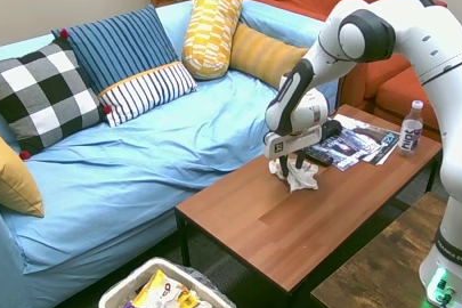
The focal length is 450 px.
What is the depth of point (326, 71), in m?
1.047
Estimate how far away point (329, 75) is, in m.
1.057
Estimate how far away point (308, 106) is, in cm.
120.6
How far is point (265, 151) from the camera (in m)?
1.360
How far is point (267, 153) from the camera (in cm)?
135.2
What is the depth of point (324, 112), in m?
1.227
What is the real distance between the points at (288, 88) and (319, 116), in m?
0.152
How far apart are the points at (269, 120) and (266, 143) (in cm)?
15.2
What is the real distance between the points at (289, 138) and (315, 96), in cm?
19.1
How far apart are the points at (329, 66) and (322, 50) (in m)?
0.039
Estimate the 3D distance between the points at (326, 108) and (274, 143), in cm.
20.1
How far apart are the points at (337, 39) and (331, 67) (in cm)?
7.3
